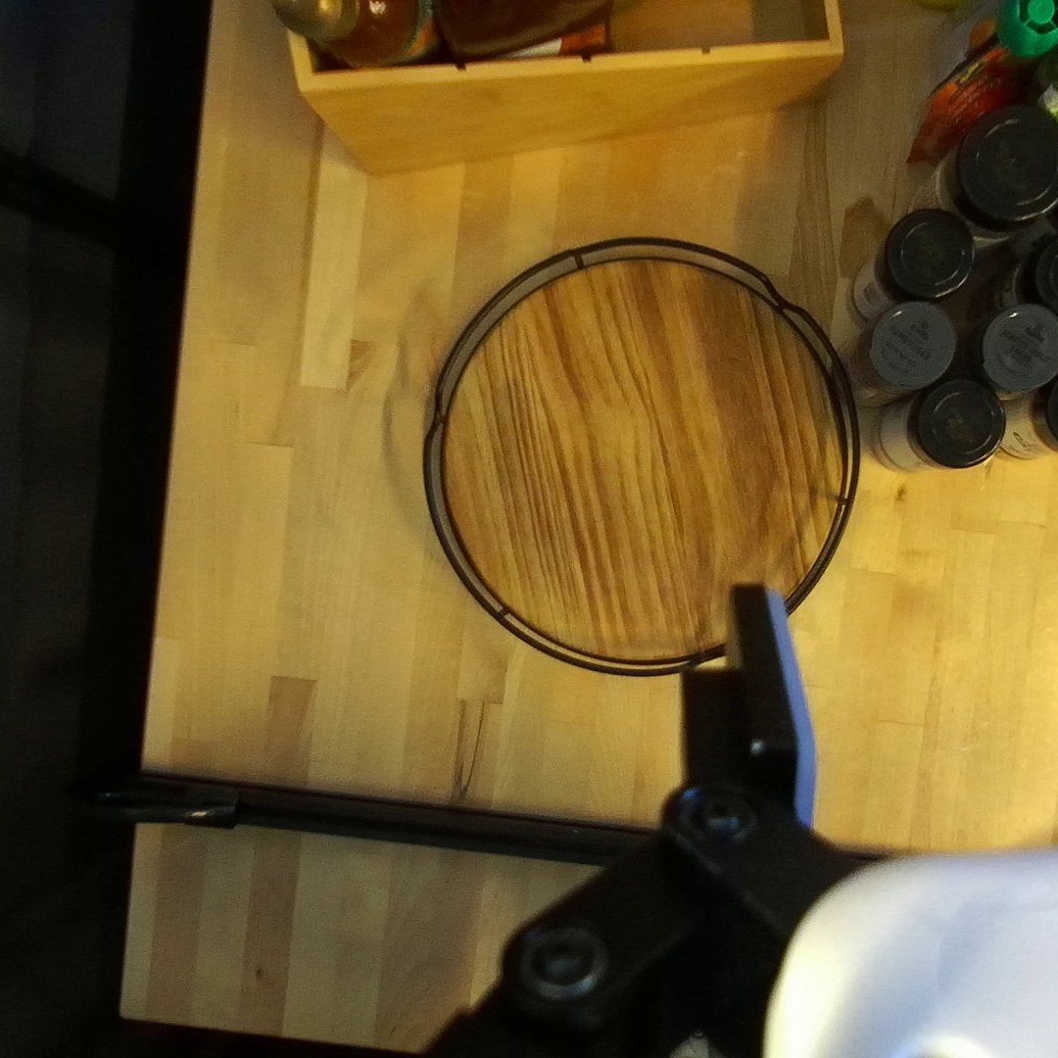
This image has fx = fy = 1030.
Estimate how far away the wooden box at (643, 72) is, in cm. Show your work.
Real size ~ 27.0 cm
Edge pixels: (311, 106), (842, 53)
Size in pixels = sqrt((842 - 311)**2 + (106 - 53)**2) = 534 px
Distance = focal length * real size / size in pixels = 1030 * 27.0 / 534 = 52.1 cm
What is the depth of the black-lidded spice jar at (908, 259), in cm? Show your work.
Real size ~ 4.0 cm
Edge pixels: (897, 222), (920, 299)
Size in pixels = sqrt((920 - 897)**2 + (299 - 222)**2) = 80 px
Distance = focal length * real size / size in pixels = 1030 * 4.0 / 80 = 51.5 cm
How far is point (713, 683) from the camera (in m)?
0.134
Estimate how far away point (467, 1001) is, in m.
0.631
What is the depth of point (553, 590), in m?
0.592
